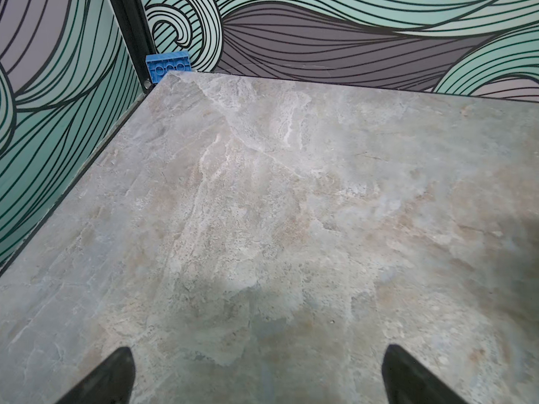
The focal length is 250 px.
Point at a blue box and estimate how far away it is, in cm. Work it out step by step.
Pixel: (162, 63)
Endpoints: (148, 70), (189, 57)
Size in the image = √((189 − 148)² + (70 − 57)²) = 43 px
Real size ≈ 6.8 cm
Distance from the camera = focal length × real size ÷ size in the image = 250 × 6.8 ÷ 43 = 39.5 cm
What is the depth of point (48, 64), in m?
0.272
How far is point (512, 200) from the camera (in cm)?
22.5
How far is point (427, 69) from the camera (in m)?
0.353
